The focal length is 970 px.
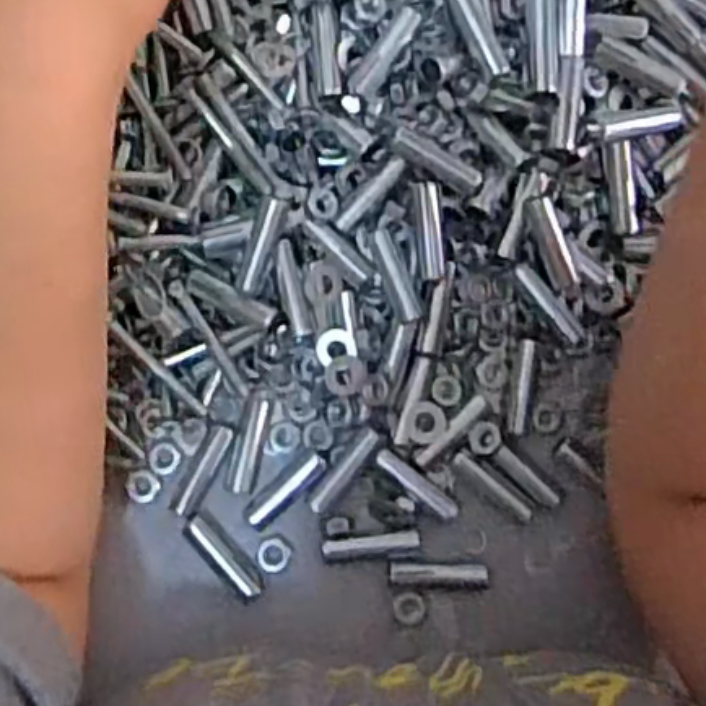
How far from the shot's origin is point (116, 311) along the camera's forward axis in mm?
390

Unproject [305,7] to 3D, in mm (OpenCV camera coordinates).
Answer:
(-19, -139, 381)

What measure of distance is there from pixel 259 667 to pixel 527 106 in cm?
23.5

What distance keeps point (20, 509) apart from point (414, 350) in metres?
0.17

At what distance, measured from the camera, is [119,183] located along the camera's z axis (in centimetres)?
38.3

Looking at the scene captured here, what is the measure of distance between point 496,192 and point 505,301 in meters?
0.04

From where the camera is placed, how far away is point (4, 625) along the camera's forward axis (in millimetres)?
293

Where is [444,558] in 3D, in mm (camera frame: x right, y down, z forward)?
(37, 82, 401)

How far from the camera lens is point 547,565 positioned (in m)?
0.40

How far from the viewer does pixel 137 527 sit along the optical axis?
0.39 m

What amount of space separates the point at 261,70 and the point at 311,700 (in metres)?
0.23

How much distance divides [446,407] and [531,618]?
0.09m

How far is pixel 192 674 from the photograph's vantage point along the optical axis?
331 millimetres

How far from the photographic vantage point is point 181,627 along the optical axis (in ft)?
1.28

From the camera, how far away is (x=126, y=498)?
1.295ft

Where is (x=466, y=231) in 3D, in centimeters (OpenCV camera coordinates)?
(4.7, -5.0, 40.1)

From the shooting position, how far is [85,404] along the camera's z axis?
0.31 meters

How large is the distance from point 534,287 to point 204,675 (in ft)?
0.64
